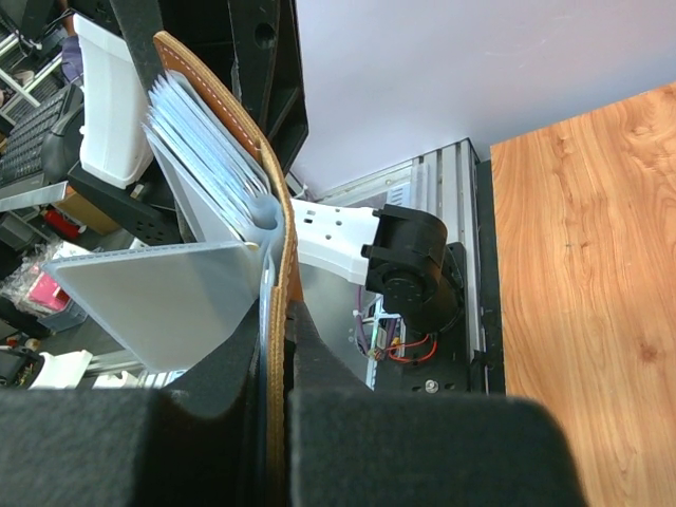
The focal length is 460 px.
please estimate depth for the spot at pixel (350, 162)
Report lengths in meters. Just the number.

0.768

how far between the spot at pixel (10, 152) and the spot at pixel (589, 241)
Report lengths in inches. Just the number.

32.9

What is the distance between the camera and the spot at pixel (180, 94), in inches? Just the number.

5.1

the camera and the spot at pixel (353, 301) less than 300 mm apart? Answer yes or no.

No

